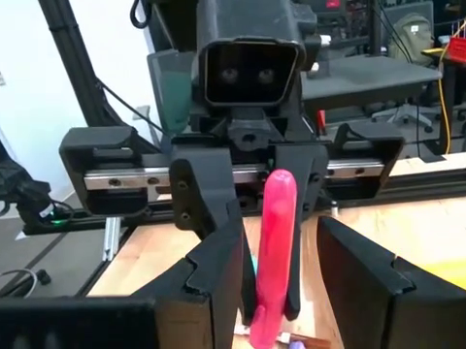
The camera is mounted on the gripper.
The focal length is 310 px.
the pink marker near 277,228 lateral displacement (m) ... left: 0.003
